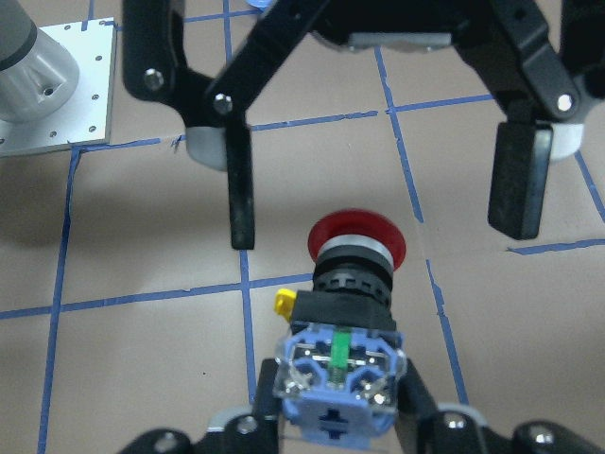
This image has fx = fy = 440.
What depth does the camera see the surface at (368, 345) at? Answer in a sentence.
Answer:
The estimated depth of the surface at (368, 345) from the camera is 0.130 meters.
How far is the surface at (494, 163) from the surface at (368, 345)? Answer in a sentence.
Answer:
The vector from the surface at (494, 163) to the surface at (368, 345) has a length of 0.092 meters.
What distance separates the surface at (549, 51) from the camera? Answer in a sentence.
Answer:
The camera sees the surface at (549, 51) at a depth of 0.141 meters.
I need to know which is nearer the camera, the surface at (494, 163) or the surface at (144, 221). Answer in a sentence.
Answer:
Looking at the surface at (494, 163) and the surface at (144, 221), the camera sits closer to the surface at (494, 163).
